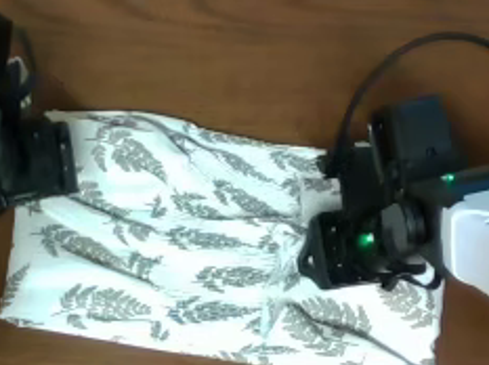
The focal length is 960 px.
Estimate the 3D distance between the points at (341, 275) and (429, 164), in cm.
13.8
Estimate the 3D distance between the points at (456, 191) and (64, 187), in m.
0.34
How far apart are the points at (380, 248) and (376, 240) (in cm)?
0.9
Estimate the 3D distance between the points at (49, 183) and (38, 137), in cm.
4.2
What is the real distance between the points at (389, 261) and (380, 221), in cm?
3.4
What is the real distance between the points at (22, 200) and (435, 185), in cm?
35.0
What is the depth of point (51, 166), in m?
0.82
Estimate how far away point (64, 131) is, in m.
0.85
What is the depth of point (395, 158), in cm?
75.6
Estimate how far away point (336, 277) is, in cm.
82.7
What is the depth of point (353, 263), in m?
0.83
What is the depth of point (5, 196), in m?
0.82
